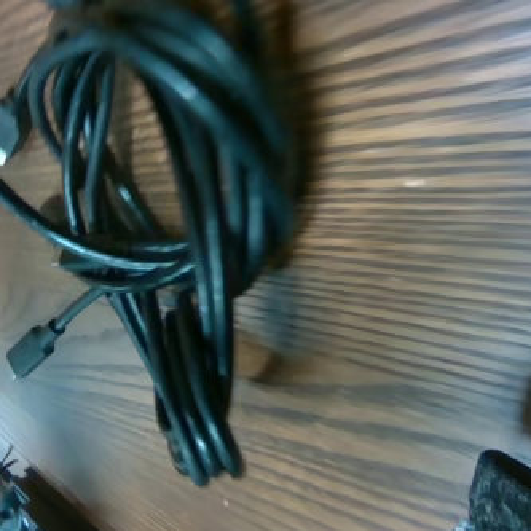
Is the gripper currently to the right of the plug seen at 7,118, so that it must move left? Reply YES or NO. YES
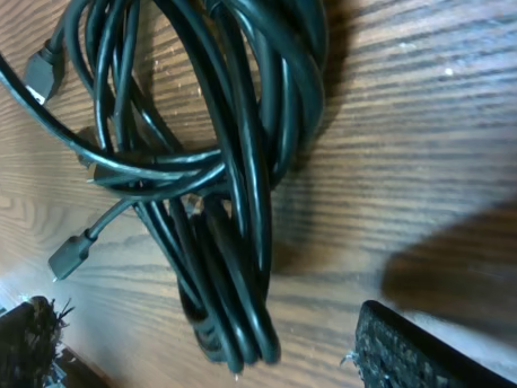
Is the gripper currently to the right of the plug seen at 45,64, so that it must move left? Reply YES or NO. YES
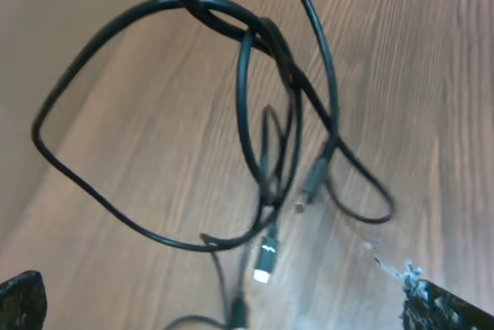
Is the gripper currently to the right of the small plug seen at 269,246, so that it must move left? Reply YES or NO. NO
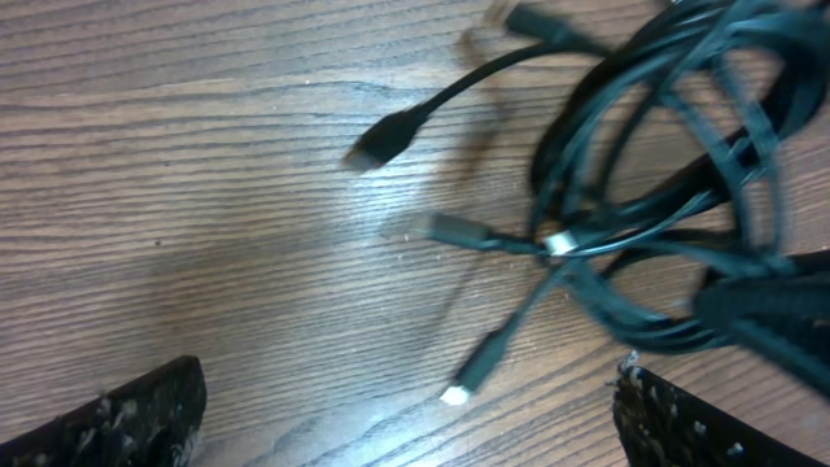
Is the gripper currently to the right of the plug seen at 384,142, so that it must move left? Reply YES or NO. YES
